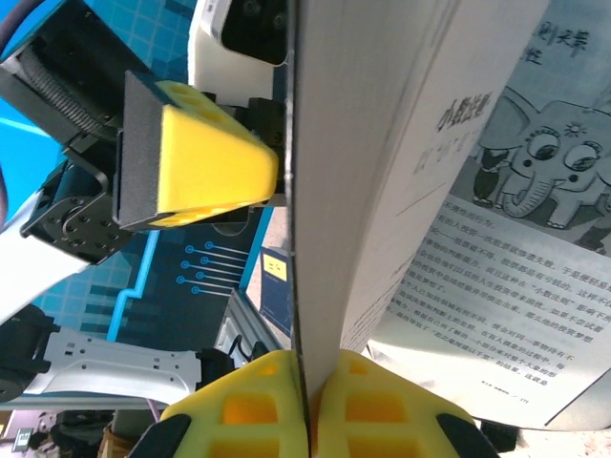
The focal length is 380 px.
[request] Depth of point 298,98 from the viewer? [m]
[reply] 0.042 m
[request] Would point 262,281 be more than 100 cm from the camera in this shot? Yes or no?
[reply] no
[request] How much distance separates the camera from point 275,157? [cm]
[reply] 12.0 cm
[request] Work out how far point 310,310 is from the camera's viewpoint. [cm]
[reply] 6.1 cm
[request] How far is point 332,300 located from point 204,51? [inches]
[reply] 6.4 in
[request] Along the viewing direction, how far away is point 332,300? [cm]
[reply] 6.9 cm
